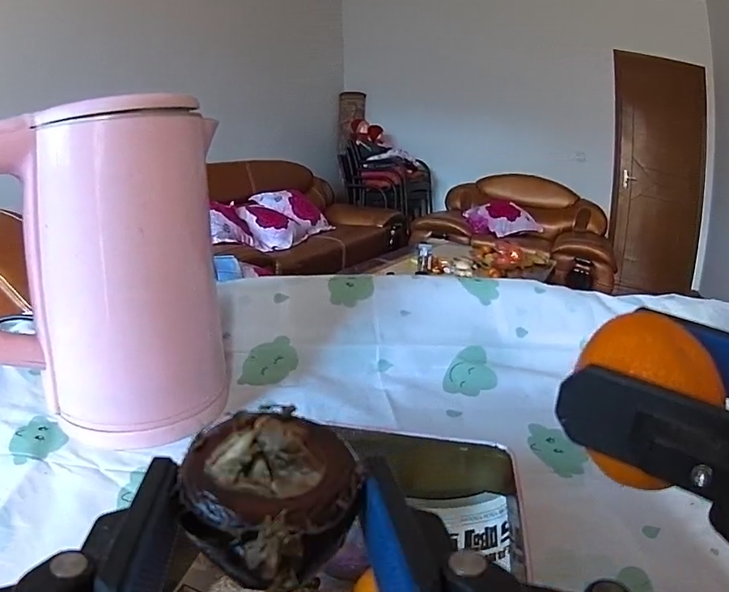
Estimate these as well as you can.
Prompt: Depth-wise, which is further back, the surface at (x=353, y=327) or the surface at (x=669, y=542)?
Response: surface at (x=353, y=327)

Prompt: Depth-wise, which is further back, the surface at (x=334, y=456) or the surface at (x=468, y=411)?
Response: surface at (x=468, y=411)

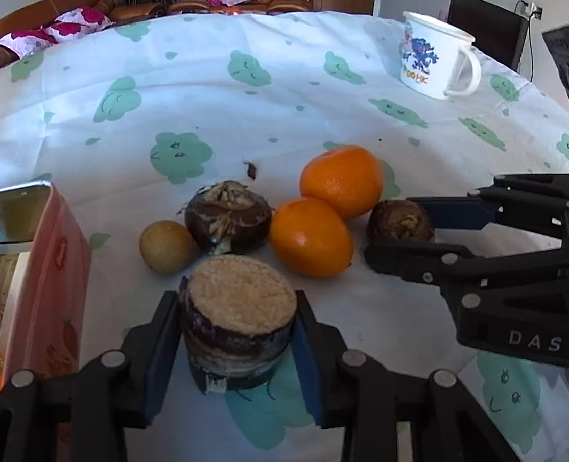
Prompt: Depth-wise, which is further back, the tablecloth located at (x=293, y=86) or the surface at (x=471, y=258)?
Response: tablecloth located at (x=293, y=86)

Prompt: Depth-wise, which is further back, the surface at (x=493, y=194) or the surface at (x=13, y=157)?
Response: surface at (x=13, y=157)

